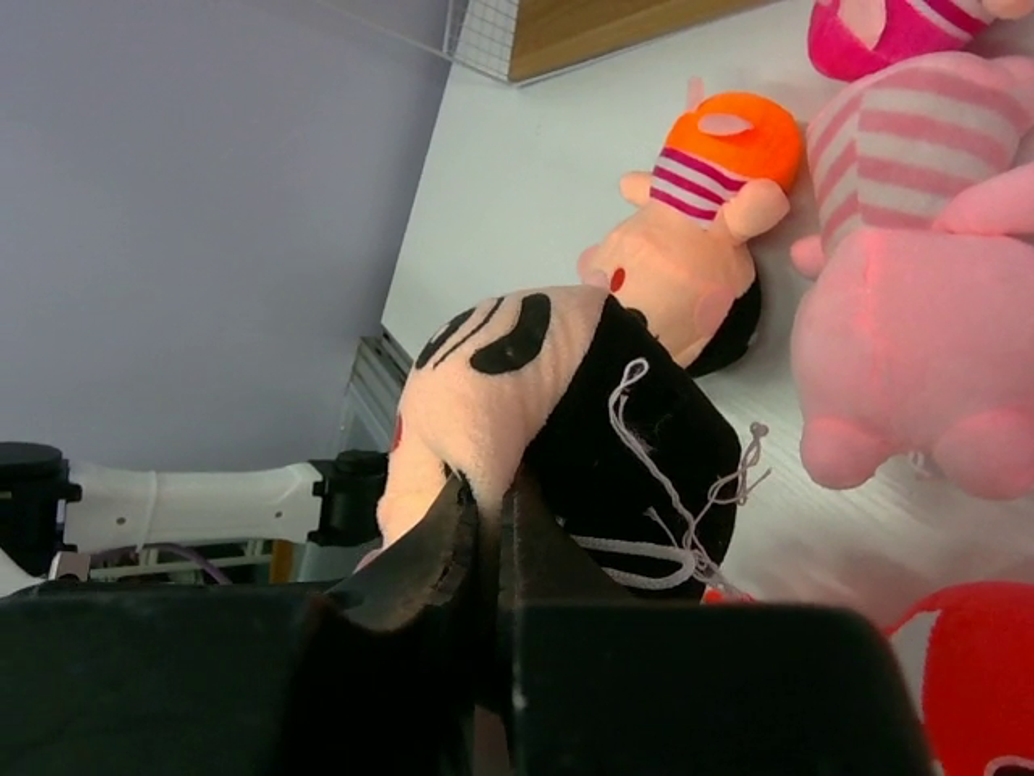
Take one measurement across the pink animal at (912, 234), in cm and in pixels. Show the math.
True span ≈ 16.7 cm
Edges: (912, 60), (912, 451)
Span in the image = 451 - 60 = 391 px
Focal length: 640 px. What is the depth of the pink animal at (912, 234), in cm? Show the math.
Depth = focal length · true span / span in the image = 640 · 16.7 / 391 = 27.3 cm
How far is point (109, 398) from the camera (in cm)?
75.0
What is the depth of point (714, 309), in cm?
34.9
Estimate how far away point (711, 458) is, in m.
0.169
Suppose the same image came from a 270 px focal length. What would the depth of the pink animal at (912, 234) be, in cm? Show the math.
Depth = focal length · true span / span in the image = 270 · 16.7 / 391 = 11.5 cm
